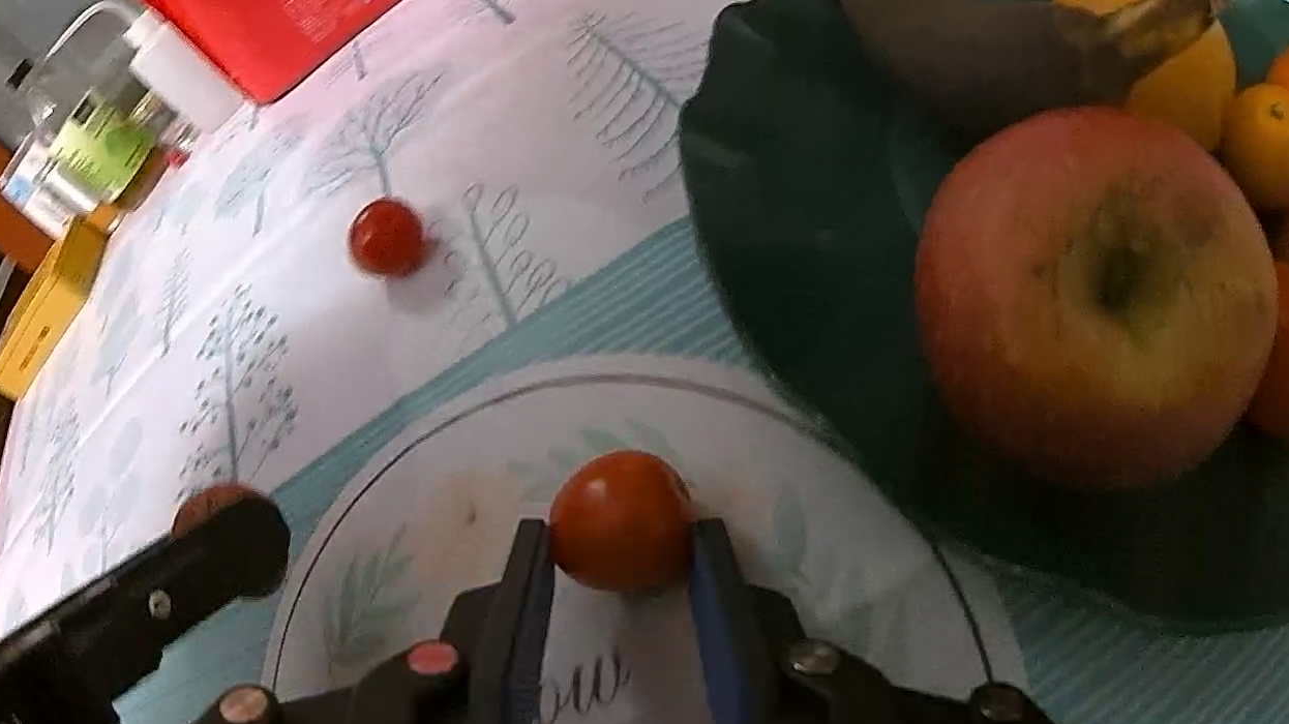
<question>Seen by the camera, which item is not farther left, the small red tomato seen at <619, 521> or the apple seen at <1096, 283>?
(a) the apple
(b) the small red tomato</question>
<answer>(a) the apple</answer>
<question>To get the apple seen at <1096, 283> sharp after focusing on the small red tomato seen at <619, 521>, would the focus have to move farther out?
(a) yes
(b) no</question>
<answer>(b) no</answer>
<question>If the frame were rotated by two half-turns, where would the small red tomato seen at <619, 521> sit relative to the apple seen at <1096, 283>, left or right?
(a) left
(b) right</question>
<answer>(a) left</answer>
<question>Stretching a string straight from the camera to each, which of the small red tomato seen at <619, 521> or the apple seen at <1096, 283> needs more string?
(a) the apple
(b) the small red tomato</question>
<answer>(b) the small red tomato</answer>
